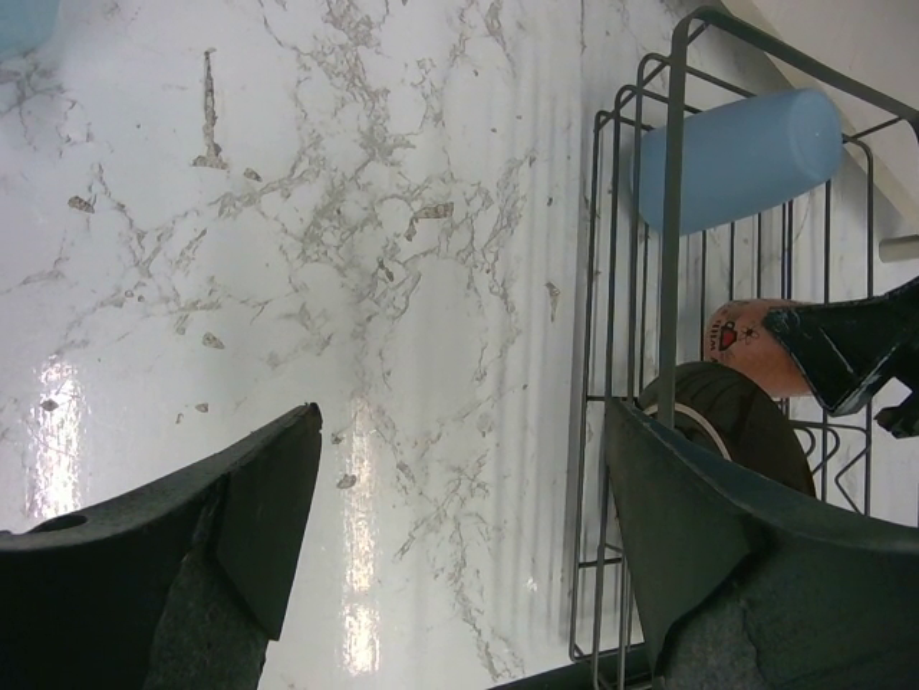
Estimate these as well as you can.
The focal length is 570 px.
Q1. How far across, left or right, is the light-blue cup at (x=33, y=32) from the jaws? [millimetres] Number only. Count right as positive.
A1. -195

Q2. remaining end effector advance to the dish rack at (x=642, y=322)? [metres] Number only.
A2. 0.200

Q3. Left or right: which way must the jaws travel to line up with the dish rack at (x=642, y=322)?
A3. right

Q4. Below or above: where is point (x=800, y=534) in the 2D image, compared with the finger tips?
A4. below

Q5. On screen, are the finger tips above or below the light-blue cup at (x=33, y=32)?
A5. below

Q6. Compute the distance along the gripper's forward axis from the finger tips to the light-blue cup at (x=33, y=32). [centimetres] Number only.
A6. 19.2

